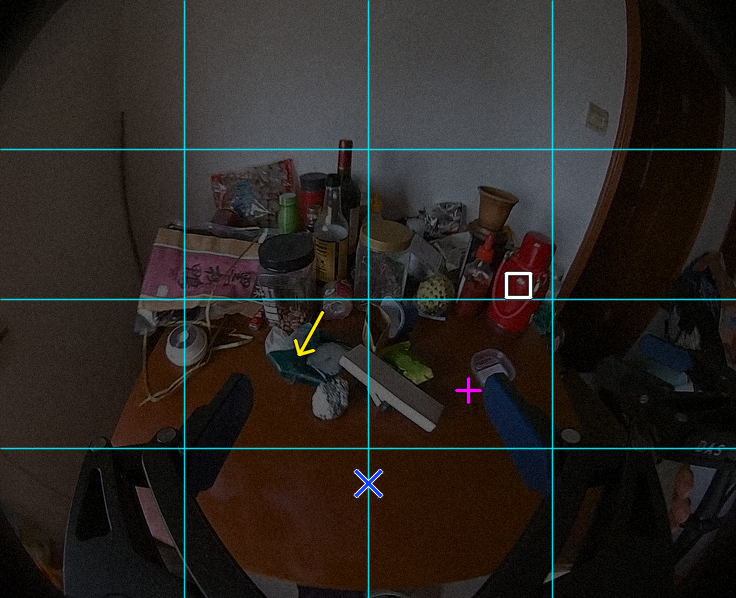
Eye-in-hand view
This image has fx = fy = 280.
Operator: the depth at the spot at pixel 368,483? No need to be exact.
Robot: about 30 centimetres
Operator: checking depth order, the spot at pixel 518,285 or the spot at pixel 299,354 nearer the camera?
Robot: the spot at pixel 299,354
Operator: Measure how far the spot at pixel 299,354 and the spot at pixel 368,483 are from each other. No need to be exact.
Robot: about 20 centimetres
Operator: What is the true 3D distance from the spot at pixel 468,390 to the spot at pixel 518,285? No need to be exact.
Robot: about 21 centimetres
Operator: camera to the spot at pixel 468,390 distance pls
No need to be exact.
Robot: about 42 centimetres
